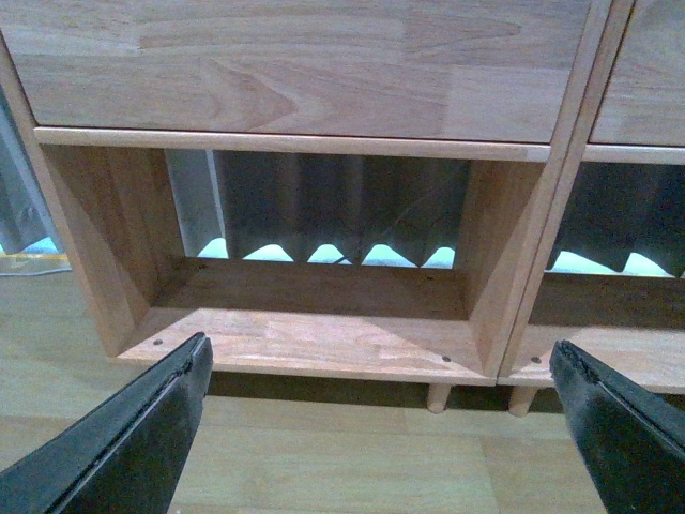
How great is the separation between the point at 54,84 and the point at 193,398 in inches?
18.37

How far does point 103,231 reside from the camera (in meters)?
0.585

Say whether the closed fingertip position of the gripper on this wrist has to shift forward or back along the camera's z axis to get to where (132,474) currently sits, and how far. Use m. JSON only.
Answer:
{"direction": "back", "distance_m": 0.030}

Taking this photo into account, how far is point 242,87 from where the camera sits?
41.4 cm

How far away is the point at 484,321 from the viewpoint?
634mm

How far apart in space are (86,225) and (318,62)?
0.369 metres

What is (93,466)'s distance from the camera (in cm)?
6.2

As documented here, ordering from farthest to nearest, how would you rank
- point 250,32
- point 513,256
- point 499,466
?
point 499,466
point 513,256
point 250,32

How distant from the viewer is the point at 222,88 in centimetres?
41.5

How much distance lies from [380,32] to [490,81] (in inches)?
4.43

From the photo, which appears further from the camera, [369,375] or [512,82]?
[369,375]

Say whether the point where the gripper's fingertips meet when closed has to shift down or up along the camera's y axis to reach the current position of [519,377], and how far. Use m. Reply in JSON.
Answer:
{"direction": "down", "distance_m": 0.144}

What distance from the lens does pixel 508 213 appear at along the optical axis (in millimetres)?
549

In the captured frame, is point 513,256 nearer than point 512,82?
No

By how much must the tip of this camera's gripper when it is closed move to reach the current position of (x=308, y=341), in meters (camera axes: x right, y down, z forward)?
(-0.062, 0.102, 0.577)

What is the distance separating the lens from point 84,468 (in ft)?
0.201

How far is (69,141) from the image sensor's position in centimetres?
44.8

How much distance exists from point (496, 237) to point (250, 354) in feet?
1.312

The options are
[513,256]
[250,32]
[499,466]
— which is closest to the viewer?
[250,32]

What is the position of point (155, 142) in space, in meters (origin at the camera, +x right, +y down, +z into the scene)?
(-0.194, -0.125, 0.441)

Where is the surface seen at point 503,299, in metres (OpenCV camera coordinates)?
(0.215, 0.048, 0.568)

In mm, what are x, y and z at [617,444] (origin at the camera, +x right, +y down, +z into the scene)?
(52, 34, 80)

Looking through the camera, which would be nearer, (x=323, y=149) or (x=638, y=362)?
(x=323, y=149)

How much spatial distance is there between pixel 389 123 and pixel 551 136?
0.163 meters

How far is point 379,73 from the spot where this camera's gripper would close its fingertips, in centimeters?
35.7

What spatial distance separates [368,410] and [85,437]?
700mm

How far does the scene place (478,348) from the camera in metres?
0.649
